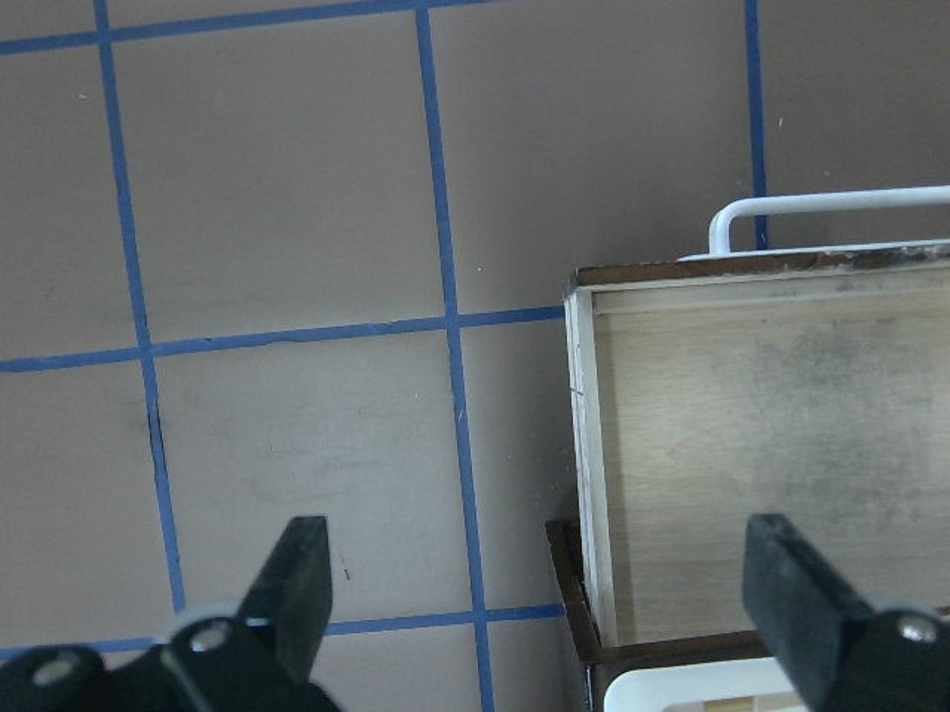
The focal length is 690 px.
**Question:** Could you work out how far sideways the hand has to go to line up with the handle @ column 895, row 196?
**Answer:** My estimate is 20.6 centimeters right.

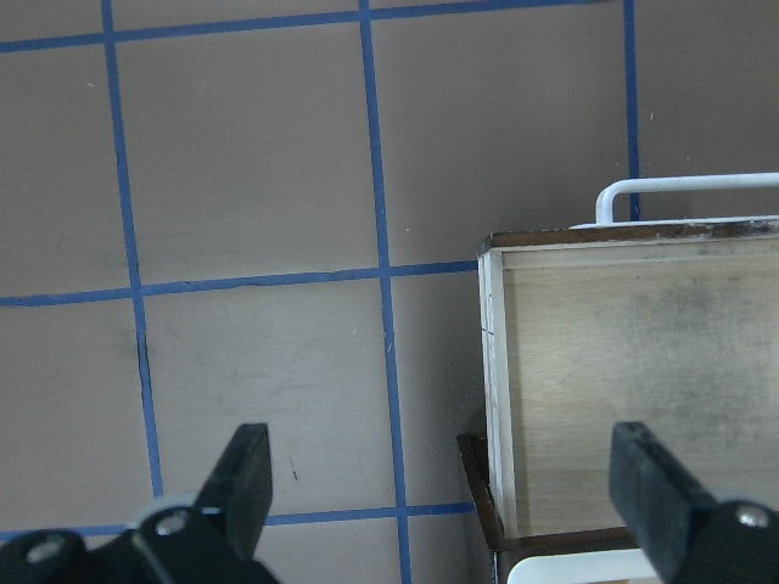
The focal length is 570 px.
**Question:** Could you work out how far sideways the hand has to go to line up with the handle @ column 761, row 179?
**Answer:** My estimate is 22.9 centimeters right.

